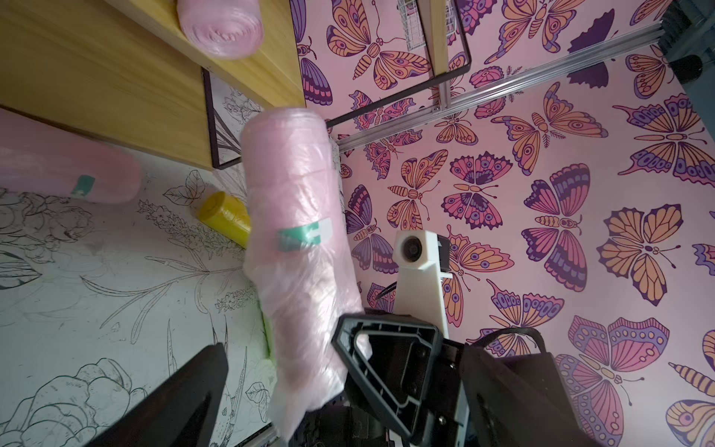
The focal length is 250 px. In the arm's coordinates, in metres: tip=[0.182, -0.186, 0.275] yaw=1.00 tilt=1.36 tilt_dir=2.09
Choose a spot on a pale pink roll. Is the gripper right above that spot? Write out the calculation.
Pale pink roll: pixel (298, 232)
Spot straight below the gripper: (21, 377)
Gap right in the image ≈ -0.015 m (as if seen from straight overhead; perspective puts the point's pixel right of the landing spot)
Gap up in the image ≈ 0.049 m
Image right, in the arm's axes = (cos(yaw), sin(yaw)) = (cos(1.00), sin(1.00)) = (0.540, 0.841)
Image up, in the arm's axes = (-sin(yaw), cos(yaw)) = (-0.841, 0.540)
Move = gap right · image right + gap up · image up = -0.015 · (0.540, 0.841) + 0.049 · (-0.841, 0.540) = (-0.049, 0.014) m
Target = tip + move = (0.182, -0.186) + (-0.049, 0.014) = (0.133, -0.172) m
Distance to move = √((-0.049)² + 0.014²) = 0.051 m
Lined up (within 0.02 m)? 0.051 ≥ 0.02, so no
